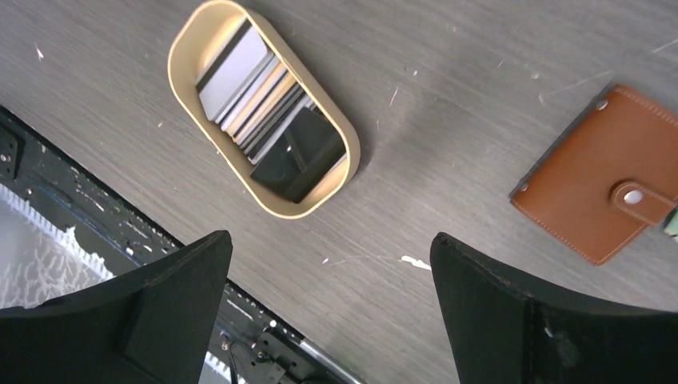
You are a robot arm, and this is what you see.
If this image were projected onto a see-through screen, is the card holder near [599, 194] on the left or right for viewers on the projector's side? right
If someone blew on the card holder near [599, 194] from the side facing the middle of the photo, which way would it drift in the image, right or left? right
